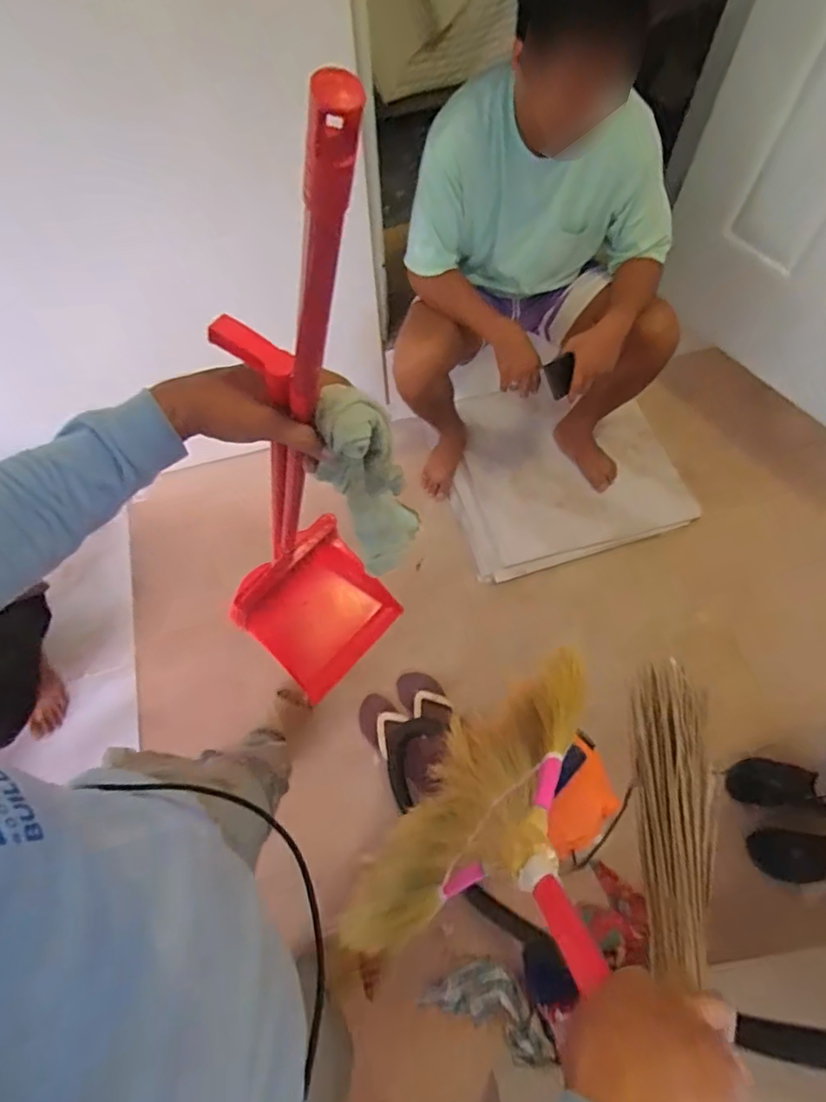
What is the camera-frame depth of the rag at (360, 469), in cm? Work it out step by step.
Edge pixels: (333, 385), (389, 571)
Physical span parallel to the image plane ≈ 17.8 cm
Span in the image = √((389 - 333)² + (571 - 385)²) = 194 px
Focal length ≈ 580 px
Depth = focal length · physical span / span in the image = 580 · 17.8 / 194 = 53.2 cm
